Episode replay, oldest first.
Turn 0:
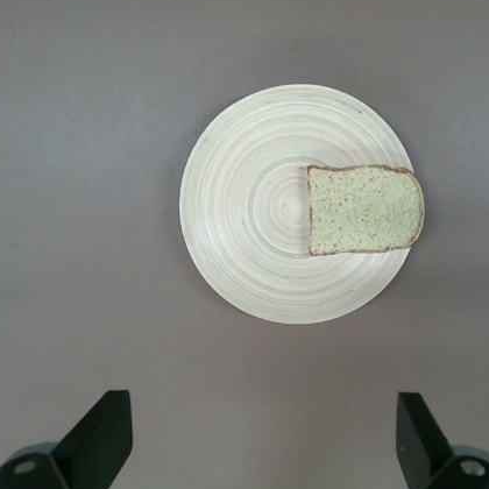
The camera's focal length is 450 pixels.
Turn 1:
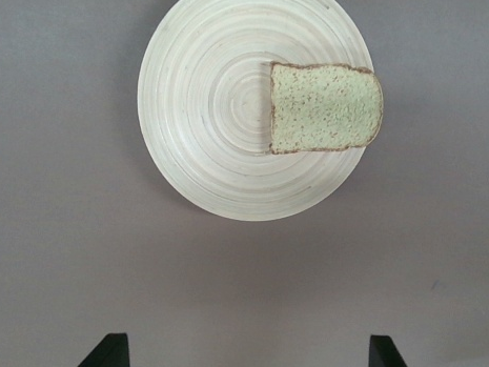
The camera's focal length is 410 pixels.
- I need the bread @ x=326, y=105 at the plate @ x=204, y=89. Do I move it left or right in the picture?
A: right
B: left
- B
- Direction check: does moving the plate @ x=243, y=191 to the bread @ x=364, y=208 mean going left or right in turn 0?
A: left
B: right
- B
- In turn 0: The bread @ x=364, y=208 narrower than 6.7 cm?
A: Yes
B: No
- B
